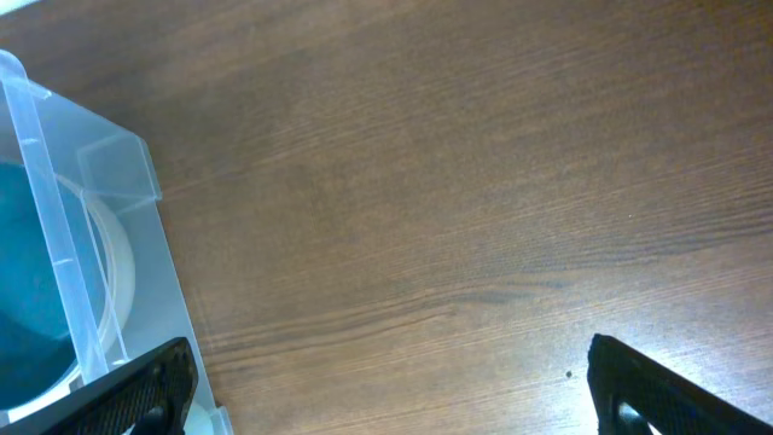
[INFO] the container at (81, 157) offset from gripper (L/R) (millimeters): 231 to the left
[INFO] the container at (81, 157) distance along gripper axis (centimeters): 21
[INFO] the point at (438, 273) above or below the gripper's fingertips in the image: above
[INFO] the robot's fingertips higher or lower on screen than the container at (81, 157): lower
